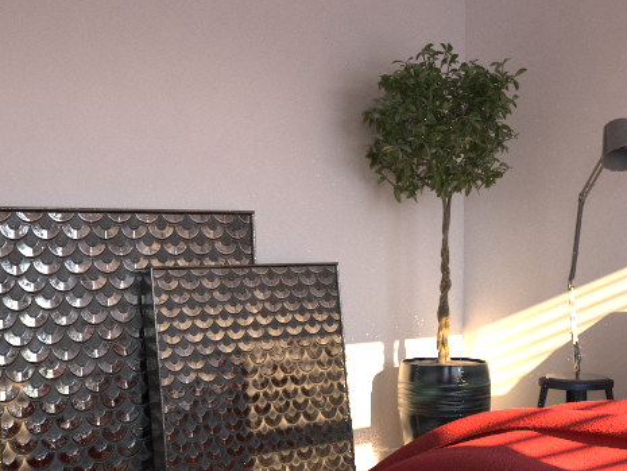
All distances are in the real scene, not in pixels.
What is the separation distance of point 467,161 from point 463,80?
366 mm

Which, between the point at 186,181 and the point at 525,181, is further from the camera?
the point at 525,181

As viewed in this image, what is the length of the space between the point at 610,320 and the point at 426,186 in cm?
114

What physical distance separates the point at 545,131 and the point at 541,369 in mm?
1165

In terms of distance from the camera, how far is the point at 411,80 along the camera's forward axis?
5.26 meters

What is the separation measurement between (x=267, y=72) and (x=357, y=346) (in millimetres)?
1376

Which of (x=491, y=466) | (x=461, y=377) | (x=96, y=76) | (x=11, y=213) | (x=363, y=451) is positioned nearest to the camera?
(x=491, y=466)

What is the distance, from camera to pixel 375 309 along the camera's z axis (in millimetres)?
5805

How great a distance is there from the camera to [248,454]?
16.2ft

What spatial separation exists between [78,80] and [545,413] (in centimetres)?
232

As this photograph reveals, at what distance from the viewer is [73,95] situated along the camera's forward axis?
467cm

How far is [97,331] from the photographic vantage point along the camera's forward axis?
15.1 ft

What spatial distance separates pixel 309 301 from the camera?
5.26 meters

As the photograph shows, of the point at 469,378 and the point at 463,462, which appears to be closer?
the point at 463,462

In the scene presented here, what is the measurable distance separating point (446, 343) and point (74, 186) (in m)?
1.93

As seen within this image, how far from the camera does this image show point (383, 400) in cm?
584

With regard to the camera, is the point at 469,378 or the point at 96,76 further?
the point at 469,378

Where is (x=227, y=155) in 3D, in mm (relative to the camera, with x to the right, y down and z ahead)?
(-373, -342, 5186)

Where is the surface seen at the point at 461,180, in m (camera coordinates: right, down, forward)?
(0.68, -0.25, 5.46)

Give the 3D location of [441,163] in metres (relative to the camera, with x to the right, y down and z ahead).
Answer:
(0.57, -0.31, 5.29)

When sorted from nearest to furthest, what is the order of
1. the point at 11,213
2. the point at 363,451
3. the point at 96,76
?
1. the point at 11,213
2. the point at 96,76
3. the point at 363,451

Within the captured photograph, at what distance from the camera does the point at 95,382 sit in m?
4.60

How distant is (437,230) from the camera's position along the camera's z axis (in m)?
6.11
